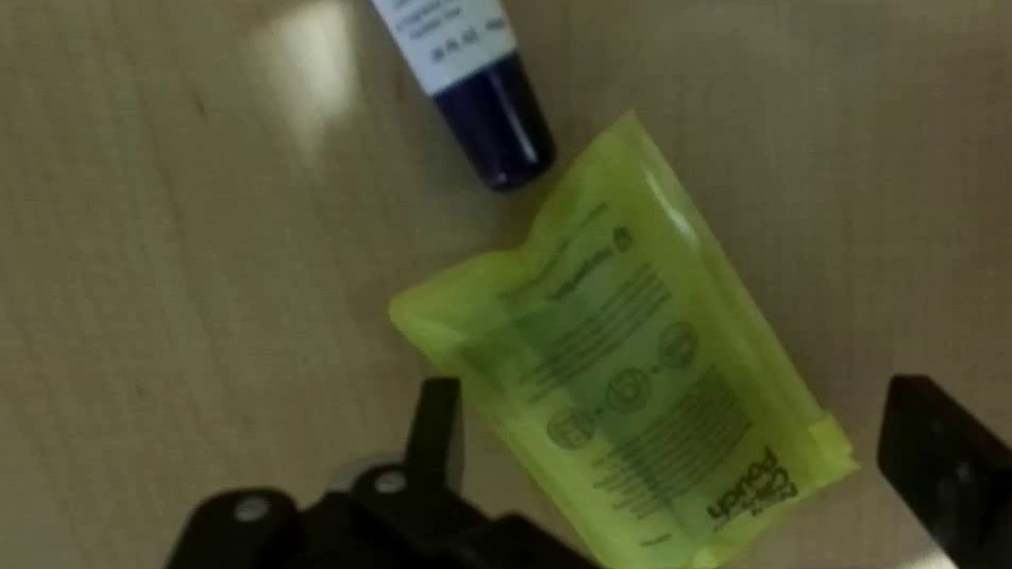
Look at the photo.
Query: From the camera's viewpoint, on which side of the white tube is the sachet located at (629, 371) not located: left or right?
Result: left
Query: If the sachet located at (629, 371) should be pushed away from the white tube, do the fingers go on its right or left side in the camera image?
Result: left
Query: If you slide a card upward over the picture from the bottom, which of the sachet located at (629, 371) or the white tube disappears later?
Result: the white tube
